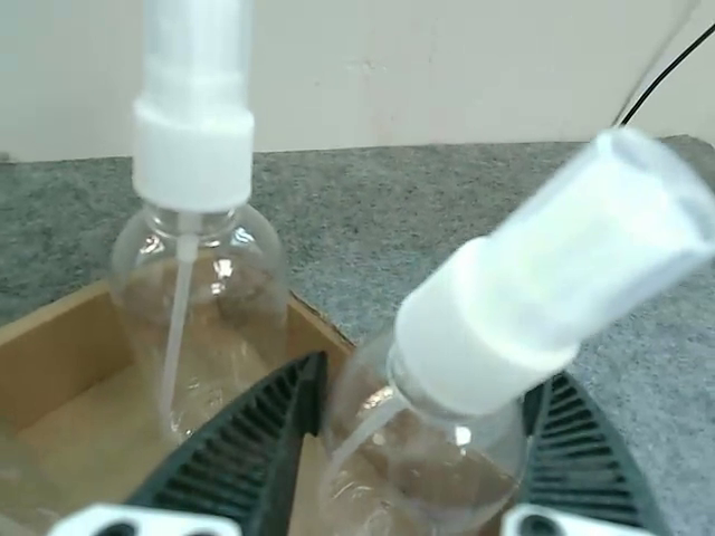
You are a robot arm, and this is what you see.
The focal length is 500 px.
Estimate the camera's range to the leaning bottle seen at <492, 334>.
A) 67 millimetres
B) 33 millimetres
A) 67 millimetres
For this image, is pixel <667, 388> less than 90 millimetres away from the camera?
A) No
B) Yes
A) No
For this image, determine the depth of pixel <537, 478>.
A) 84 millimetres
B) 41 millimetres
A) 84 millimetres
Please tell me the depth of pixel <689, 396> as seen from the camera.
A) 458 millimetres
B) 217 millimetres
B) 217 millimetres
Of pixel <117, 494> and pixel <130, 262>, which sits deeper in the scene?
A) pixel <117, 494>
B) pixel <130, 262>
A) pixel <117, 494>
